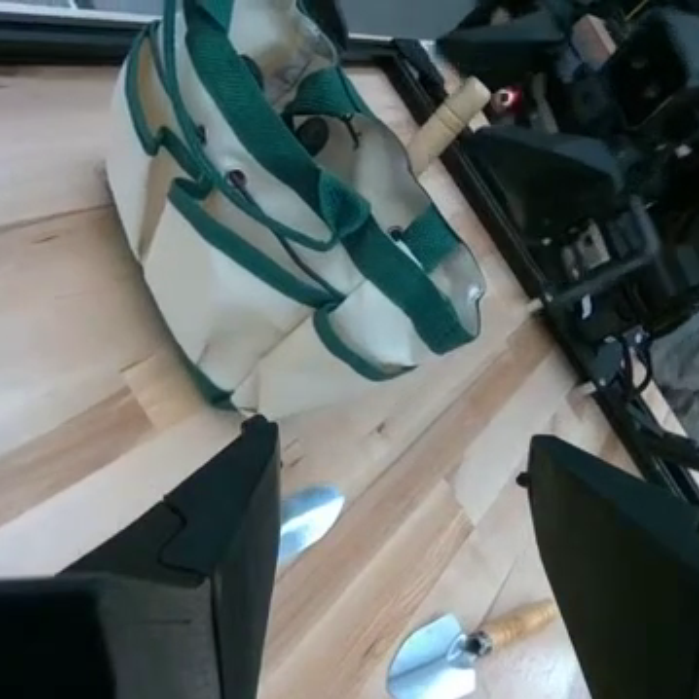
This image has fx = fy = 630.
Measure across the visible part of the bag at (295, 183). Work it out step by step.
True size ≈ 14.8 cm
Edge pixels: (140, 261), (394, 134)
Apparent size = √((394 − 140)² + (261 − 134)²) = 284 px
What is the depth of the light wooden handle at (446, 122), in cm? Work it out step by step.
True size ≈ 5.3 cm
Edge pixels: (410, 161), (482, 85)
Apparent size = √((482 − 410)² + (161 − 85)²) = 105 px
Distance from the camera = focal length × true size ÷ apparent size = 630 × 5.3 ÷ 105 = 31.8 cm
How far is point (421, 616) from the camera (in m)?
0.393
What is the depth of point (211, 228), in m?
0.285
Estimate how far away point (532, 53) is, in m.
0.333
